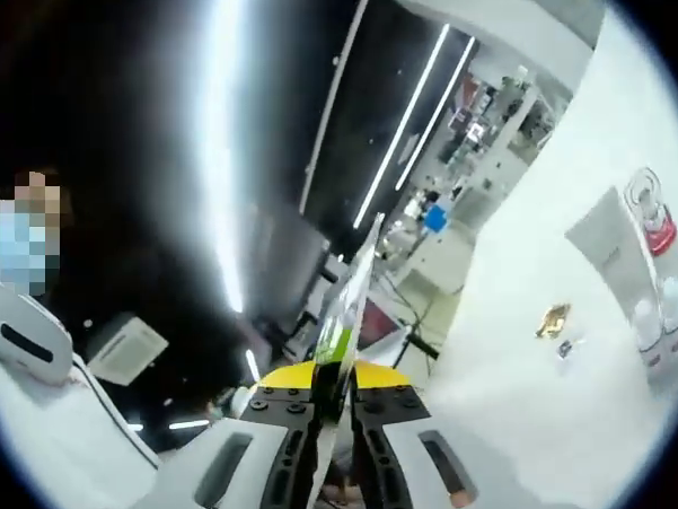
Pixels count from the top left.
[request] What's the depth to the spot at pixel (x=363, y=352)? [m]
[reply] 0.87 m.
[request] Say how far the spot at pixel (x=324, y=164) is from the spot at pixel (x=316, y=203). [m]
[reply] 0.79 m.
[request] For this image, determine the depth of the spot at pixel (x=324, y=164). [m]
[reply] 3.51 m.
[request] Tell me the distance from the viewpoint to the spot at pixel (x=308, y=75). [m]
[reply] 2.05 m.
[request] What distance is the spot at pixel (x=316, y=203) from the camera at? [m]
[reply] 4.08 m.
